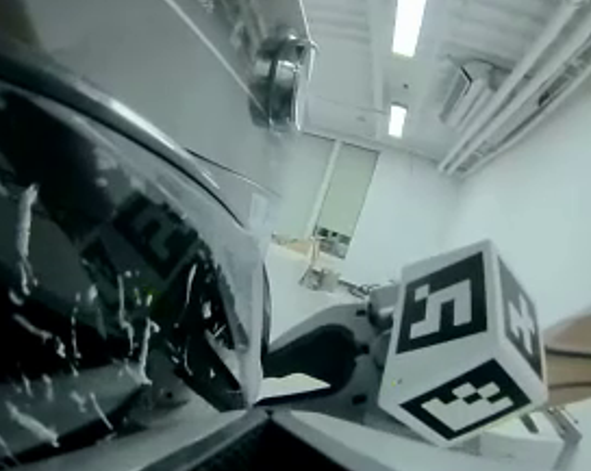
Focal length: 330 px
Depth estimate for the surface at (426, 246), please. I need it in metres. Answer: 4.813 m
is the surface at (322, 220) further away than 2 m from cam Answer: yes
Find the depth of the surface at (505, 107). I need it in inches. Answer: 109.8 in
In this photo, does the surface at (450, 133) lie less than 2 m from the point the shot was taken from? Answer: no
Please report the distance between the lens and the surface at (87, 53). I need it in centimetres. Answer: 6.8 cm
